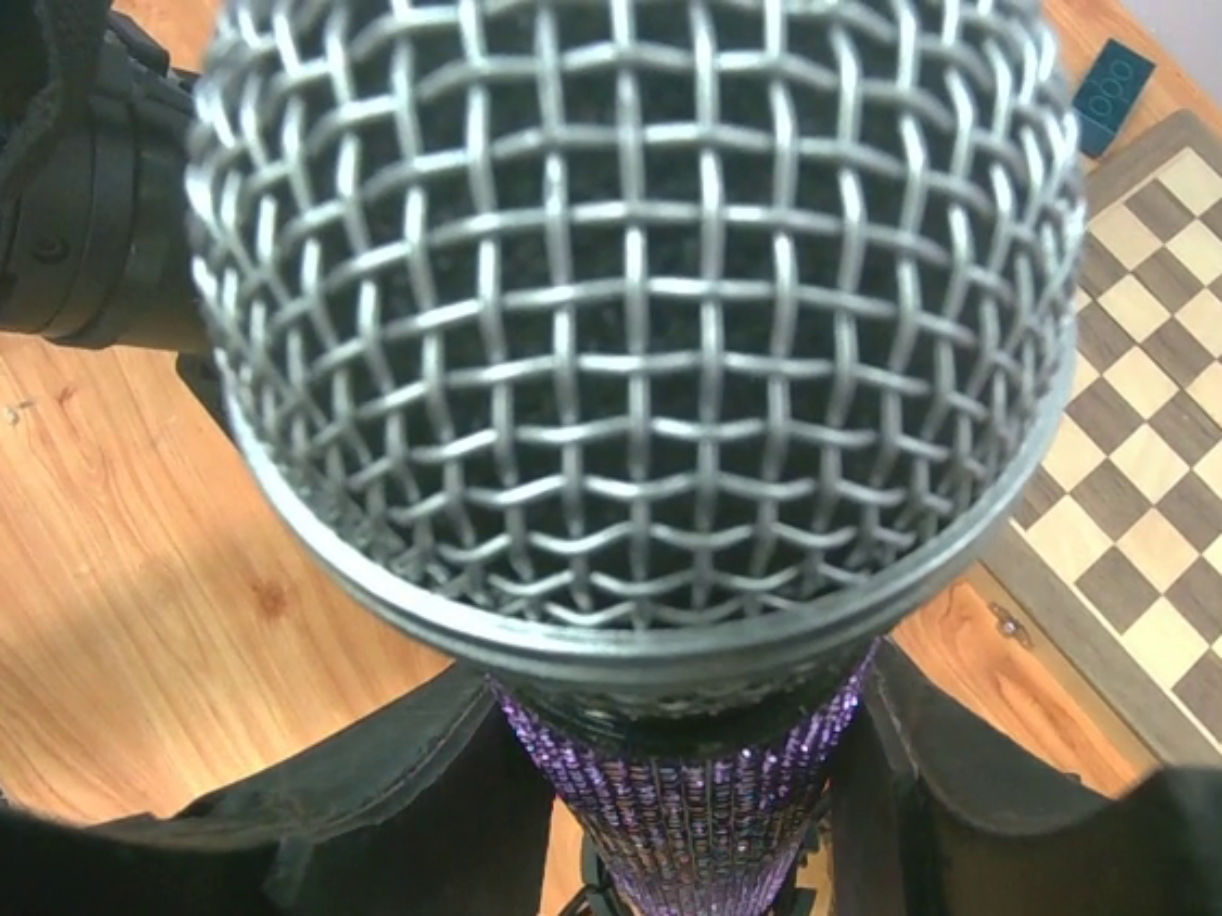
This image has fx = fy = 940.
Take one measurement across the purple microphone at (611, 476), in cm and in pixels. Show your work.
Real span ≈ 5.4 cm
Edge pixels: (257, 476), (1029, 476)
Span in the image = 1029 − 257 = 772 px
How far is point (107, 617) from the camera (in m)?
0.376
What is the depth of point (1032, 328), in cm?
6.1
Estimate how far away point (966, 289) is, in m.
0.055
